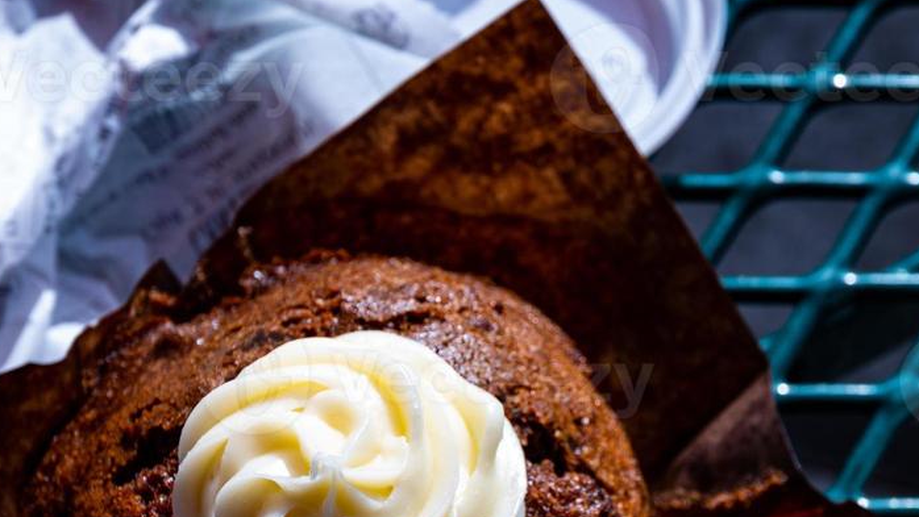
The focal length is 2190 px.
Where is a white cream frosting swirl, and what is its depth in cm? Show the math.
Location: (348, 493)
Edges: (174, 493), (522, 493)
Size in pixels = 522 - 174 = 348 px
Actual size ≈ 5.0 cm
Distance from the camera = focal length × actual size / size in pixels = 2190 × 5.0 / 348 = 31.5 cm
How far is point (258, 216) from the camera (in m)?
0.37
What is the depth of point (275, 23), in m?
0.38
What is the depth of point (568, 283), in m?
0.38
